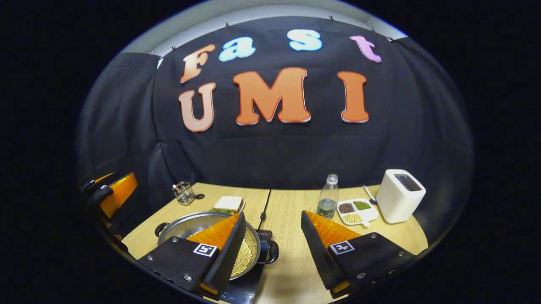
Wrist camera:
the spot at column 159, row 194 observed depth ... 72.3cm
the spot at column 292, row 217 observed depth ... 44.2cm
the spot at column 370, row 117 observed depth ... 51.9cm
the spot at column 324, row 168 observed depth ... 65.1cm
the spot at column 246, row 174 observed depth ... 72.8cm
